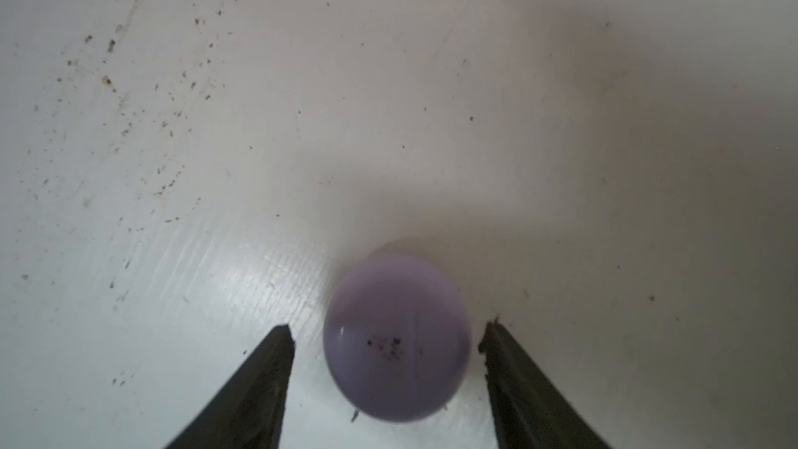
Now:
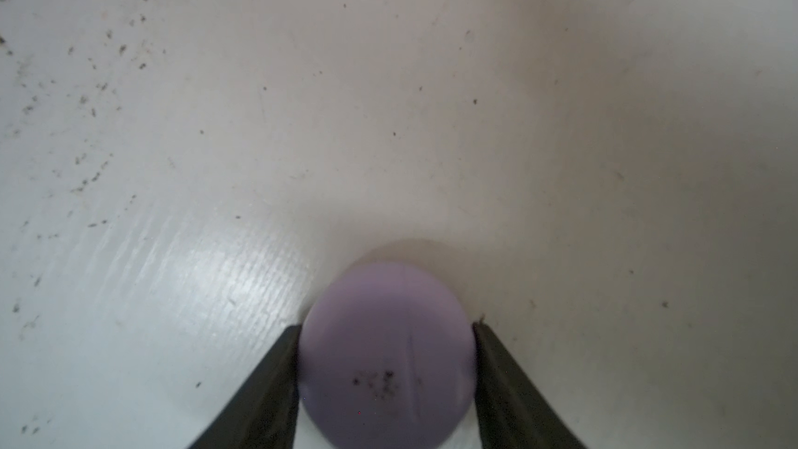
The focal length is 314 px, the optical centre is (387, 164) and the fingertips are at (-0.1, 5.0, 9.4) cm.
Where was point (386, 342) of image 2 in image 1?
[396, 314]
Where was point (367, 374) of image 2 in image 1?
[379, 338]
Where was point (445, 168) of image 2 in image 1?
[447, 174]
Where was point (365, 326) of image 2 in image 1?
[377, 301]
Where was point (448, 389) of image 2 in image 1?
[445, 361]
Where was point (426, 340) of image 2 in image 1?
[429, 317]
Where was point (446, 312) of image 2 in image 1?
[445, 293]
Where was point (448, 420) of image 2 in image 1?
[444, 388]
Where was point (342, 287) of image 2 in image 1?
[360, 272]
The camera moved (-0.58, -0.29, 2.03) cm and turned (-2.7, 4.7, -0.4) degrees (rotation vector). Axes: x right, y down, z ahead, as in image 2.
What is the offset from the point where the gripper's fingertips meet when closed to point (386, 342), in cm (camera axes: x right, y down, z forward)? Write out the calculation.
In image 1: (396, 314)
Lens distortion: small
With the camera's turn undone = (396, 314) rotated by (2.7, -4.7, 0.4) degrees = (369, 296)
Disparity in y = 296 − 342 = -46 px
Pixels from centre = 296 − 164 = 132 px
Depth = (focal length × move down − pixels from centre × move ahead) / disparity = (314 × (-0.29) − 132 × 2.03) / (-46) = (-91.06 − 267.96) / (-46) = -359.02 / (-46) = 7.8 cm
Right of the camera ≈ 0.0 cm
Down from the camera ≈ 4.1 cm
Offset = (right, down, depth) − fingertips = (0.0, 4.1, 7.8) − (-0.1, 5.0, 9.4) = (0.1, -0.9, -1.6) cm
Between the fingers? maybe
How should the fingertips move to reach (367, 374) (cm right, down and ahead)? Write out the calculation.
In image 1: (379, 338)
Lens distortion: small
With the camera's turn undone = (379, 338) rotated by (2.7, -4.7, 0.4) degrees = (352, 320)
Disparity in y = 320 − 374 = -54 px
Pixels from centre = 320 − 164 = 156 px
Depth = (focal length × move down − pixels from centre × move ahead) / disparity = (314 × (-0.29) − 156 × 2.03) / (-54) = (-91.06 − 316.68) / (-54) = -407.74 / (-54) = 7.6 cm
Right of the camera ≈ -0.5 cm
Down from the camera ≈ 4.8 cm
Offset = (right, down, depth) − fingertips = (-0.5, 4.8, 7.6) − (-0.1, 5.0, 9.4) = (-0.4, -0.2, -1.8) cm
Between the fingers? maybe
